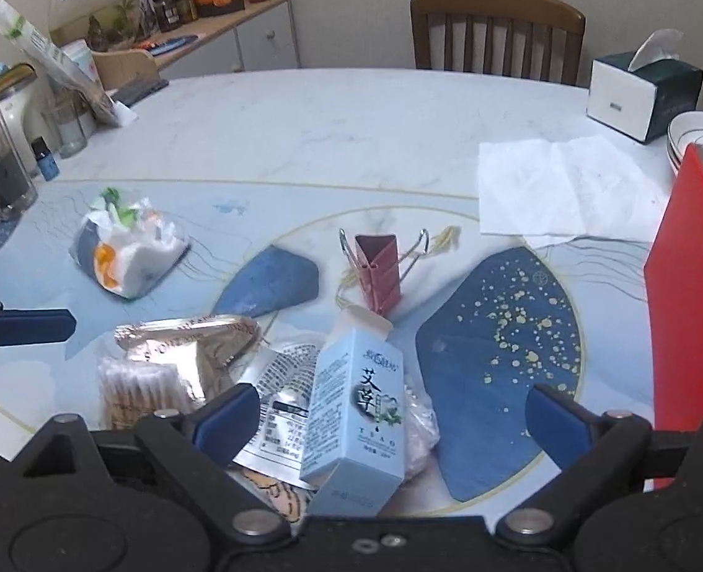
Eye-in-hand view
Camera distance of the point at (64, 411)? -> It's about 26.7 cm away.
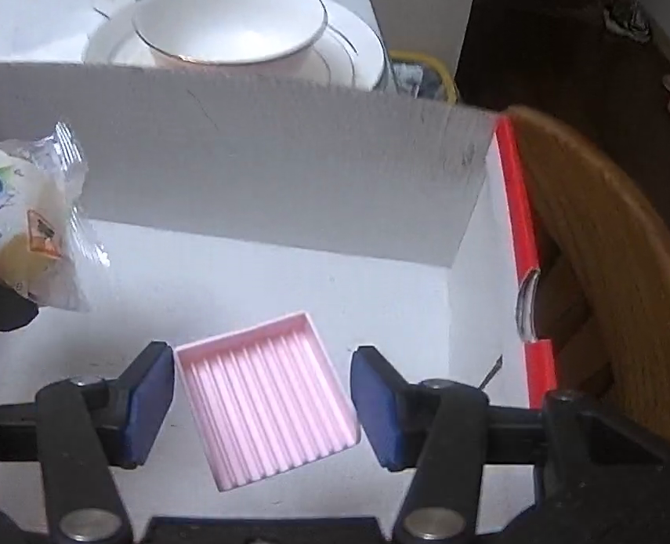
Camera distance of the point at (157, 243)? -> It's about 31.7 cm away.
